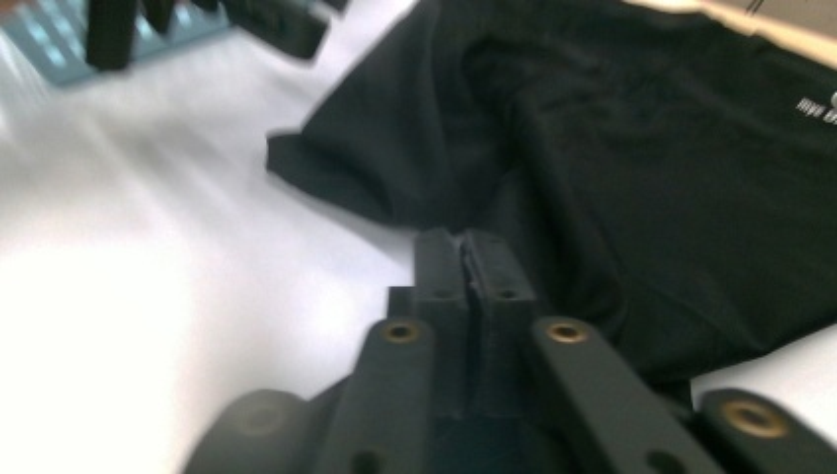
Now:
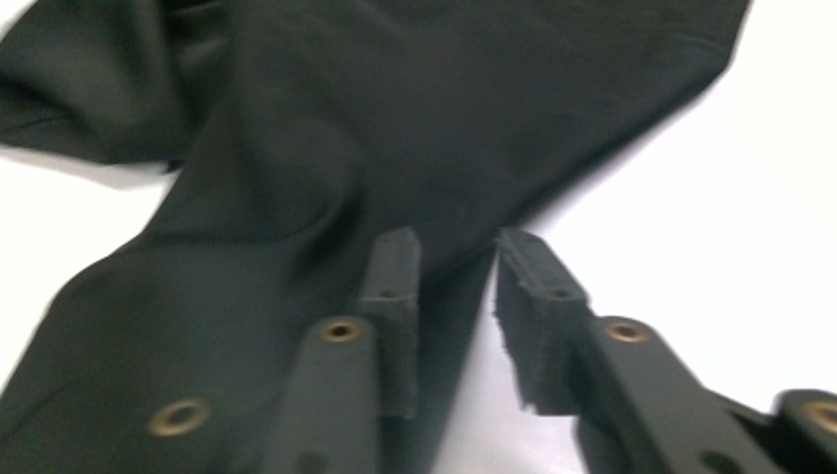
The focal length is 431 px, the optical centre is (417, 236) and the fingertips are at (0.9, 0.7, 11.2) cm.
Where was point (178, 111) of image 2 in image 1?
[458, 198]
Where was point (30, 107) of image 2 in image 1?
[334, 170]
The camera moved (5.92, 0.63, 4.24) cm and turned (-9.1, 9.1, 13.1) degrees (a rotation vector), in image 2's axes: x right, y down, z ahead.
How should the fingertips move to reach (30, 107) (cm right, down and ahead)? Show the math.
In image 1: (334, 170)
Lens distortion: small
Without the rotation = (334, 170) rotated by (9.1, -9.1, -13.1) degrees = (234, 124)
Shift in x = 234 - 30 = 204 px
Pixels from centre = 234 - 417 = -183 px
Depth = (focal length × move right - pixels from centre × move ahead) / shift = (431 × 5.92 - (-183) × 4.24) / 204 = (2551.52 - (-775.92)) / 204 = 3327.44 / 204 = 16.3 cm
Right of the camera ≈ -14.8 cm
Down from the camera ≈ -4.9 cm
From the fingertips = (right, down, depth) - fingertips = (-14.8, -4.9, 16.3) - (0.9, 0.7, 11.2) = (-15.7, -5.6, 5.1) cm
Would closing now pinch that exact spot? no
